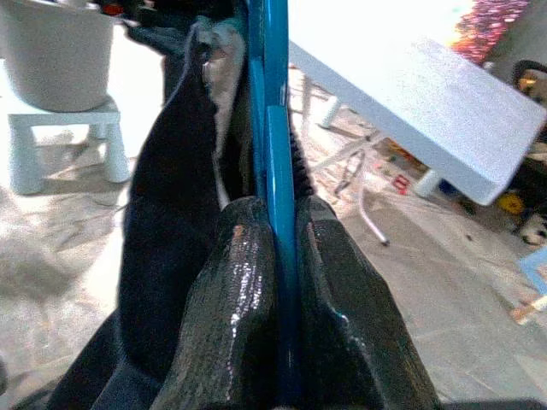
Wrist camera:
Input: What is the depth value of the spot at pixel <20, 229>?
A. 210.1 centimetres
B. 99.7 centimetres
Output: B
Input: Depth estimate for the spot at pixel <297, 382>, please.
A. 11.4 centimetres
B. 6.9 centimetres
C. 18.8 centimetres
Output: B
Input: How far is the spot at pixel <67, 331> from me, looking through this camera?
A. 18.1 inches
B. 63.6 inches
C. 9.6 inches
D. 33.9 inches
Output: D
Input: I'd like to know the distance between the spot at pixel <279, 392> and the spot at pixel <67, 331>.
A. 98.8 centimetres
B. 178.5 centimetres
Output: A
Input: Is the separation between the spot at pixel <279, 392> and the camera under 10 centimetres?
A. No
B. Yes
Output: B
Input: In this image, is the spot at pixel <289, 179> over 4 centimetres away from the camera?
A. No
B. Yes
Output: B
